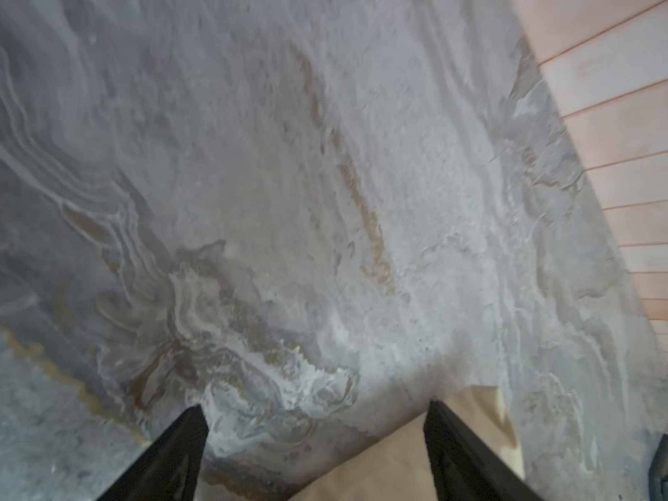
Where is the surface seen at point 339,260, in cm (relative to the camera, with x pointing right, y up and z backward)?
(0.2, -0.5, -14.1)

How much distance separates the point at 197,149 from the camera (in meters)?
0.105

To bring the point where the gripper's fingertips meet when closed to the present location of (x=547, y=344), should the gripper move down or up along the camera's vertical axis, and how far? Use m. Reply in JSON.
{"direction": "down", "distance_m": 0.028}

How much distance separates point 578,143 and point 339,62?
0.330 m

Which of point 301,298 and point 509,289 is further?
point 509,289

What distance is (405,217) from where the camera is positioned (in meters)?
0.167

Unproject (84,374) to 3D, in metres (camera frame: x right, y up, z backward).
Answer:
(-0.081, -0.038, -0.085)

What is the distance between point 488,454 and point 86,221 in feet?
0.433

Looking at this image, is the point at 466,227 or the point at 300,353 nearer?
the point at 300,353

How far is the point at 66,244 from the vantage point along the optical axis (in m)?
0.083

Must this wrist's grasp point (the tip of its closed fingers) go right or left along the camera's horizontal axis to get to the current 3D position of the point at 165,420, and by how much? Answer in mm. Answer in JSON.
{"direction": "left", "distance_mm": 55}

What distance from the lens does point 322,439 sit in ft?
0.443

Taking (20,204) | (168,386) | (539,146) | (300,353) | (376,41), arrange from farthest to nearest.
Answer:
(539,146), (376,41), (300,353), (168,386), (20,204)

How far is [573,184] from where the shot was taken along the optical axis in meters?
0.296

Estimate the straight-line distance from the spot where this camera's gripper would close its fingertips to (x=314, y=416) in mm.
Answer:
44

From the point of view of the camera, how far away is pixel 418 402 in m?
0.172

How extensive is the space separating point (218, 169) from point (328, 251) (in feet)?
0.198

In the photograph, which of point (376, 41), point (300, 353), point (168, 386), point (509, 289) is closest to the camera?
point (168, 386)

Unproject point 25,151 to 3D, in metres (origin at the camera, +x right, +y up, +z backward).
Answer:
(-0.092, 0.028, -0.078)

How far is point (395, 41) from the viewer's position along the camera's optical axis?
163mm

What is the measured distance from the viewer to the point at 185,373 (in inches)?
4.01

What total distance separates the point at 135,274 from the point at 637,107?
0.423m

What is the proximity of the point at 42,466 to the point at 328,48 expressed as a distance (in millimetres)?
186

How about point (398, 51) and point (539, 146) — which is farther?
point (539, 146)

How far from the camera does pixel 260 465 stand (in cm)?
11.7

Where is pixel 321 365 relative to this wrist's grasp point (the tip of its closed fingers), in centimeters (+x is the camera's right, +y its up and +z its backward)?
(0.0, 0.0, -4.1)

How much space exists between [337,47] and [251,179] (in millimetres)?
79
